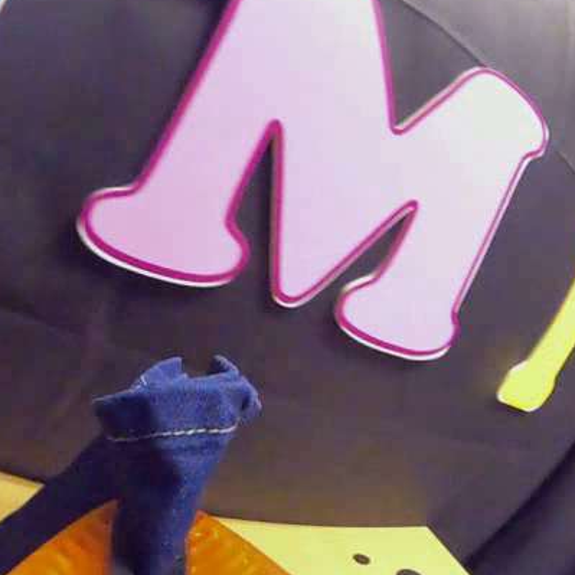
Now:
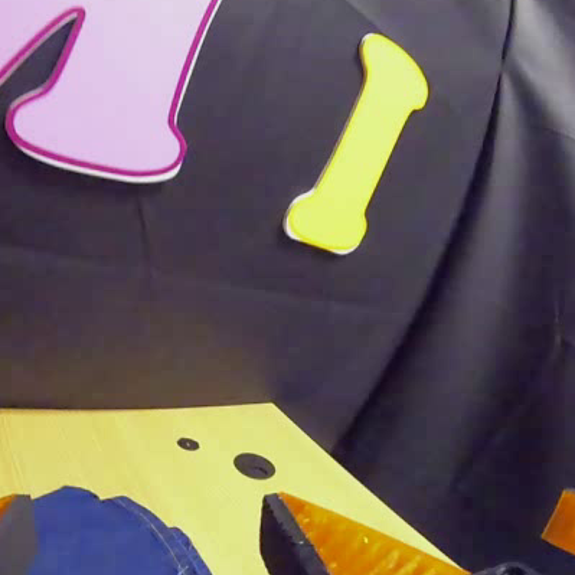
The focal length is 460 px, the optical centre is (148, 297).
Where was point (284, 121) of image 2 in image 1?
[523, 301]
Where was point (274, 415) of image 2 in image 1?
[427, 537]
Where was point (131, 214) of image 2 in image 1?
[398, 381]
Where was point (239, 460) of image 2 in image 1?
[400, 574]
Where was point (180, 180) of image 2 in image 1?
[443, 357]
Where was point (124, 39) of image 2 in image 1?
[440, 235]
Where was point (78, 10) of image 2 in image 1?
[414, 204]
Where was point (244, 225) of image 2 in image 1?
[470, 392]
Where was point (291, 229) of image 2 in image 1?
[502, 394]
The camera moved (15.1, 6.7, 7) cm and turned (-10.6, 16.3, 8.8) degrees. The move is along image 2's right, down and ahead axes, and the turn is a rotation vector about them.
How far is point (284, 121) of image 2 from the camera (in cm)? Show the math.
Match in image 1: (523, 301)
Lens distortion: too large to triangulate
Estimated depth ≈ 41.5 cm
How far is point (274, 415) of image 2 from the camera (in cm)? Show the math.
Match in image 1: (427, 537)
Lens distortion: too large to triangulate
Estimated depth ≈ 72.0 cm
